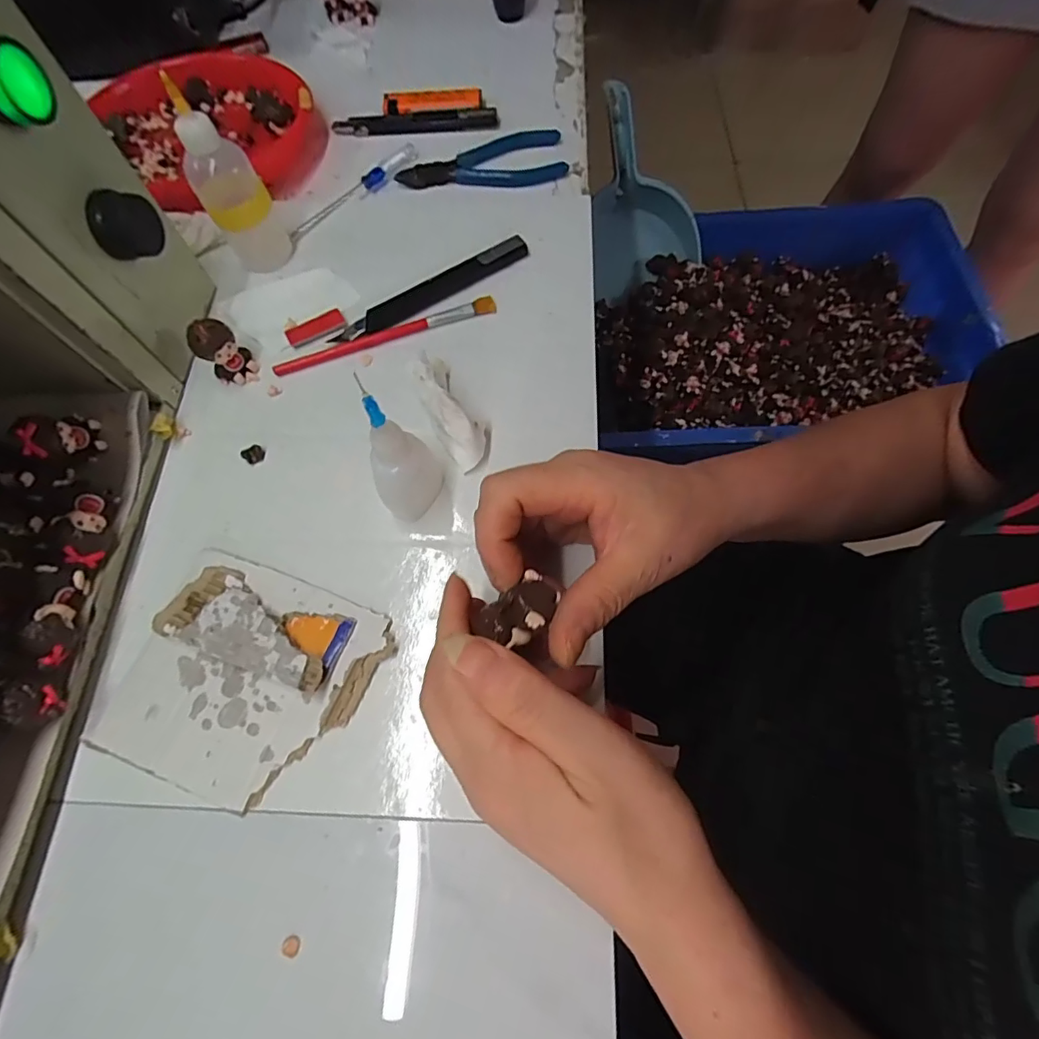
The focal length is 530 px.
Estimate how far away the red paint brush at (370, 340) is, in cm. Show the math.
Edge pixels: (272, 370), (494, 303)
Real span parallel to the image plane ≈ 14.7 cm
Apparent span = √((494 - 272)² + (370 - 303)²) = 232 px
Distance = focal length × real span / apparent span = 530 × 14.7 / 232 = 33.6 cm
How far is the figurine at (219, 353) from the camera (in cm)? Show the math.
Edge pixels: (192, 321), (252, 381)
Real span parallel to the image plane ≈ 5.0 cm
Apparent span = √((252 - 192)² + (381 - 321)²) = 85 px
Distance = focal length × real span / apparent span = 530 × 5.0 / 85 = 31.2 cm
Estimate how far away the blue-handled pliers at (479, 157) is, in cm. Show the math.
Edge pixels: (402, 185), (566, 162)
Real span parallel to the image plane ≈ 12.4 cm
Apparent span = √((566 - 402)² + (185 - 162)²) = 166 px
Distance = focal length × real span / apparent span = 530 × 12.4 / 166 = 39.6 cm
